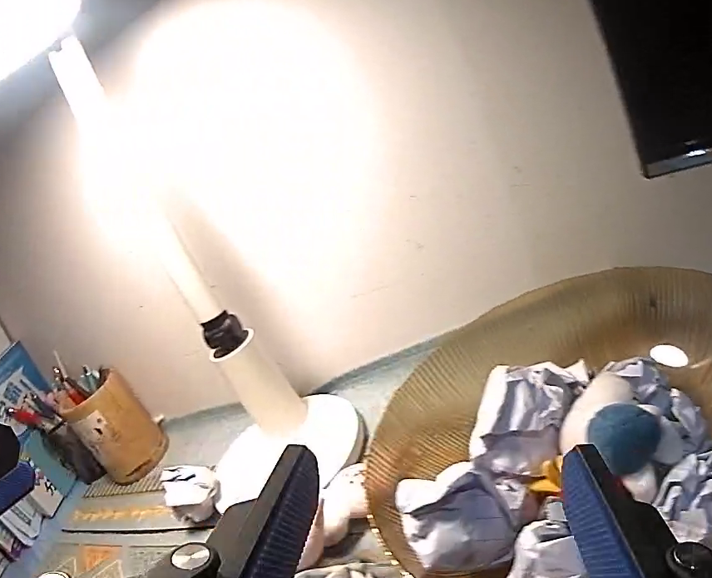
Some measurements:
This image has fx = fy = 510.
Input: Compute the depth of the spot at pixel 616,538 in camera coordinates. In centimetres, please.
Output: 7.4cm.
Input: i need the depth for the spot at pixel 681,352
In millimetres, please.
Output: 306mm.
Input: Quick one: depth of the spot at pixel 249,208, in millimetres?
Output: 458mm.
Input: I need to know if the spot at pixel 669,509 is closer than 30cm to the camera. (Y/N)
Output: Y.
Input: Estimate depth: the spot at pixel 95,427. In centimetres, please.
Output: 53.6cm.
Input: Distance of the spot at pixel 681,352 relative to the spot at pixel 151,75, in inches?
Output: 19.4in.
